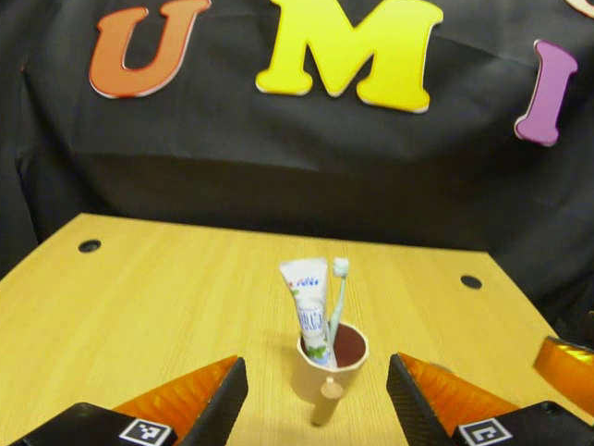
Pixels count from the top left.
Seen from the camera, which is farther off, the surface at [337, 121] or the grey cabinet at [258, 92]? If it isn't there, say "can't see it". can't see it
Point to the wooden desktop, then give the depth in meters. If it isn't there, say "can't see it". [141, 306], 0.382 metres
Along the viewing direction, how far away is the cup in meters? If it isn't there, say "can't see it". 0.225 metres.
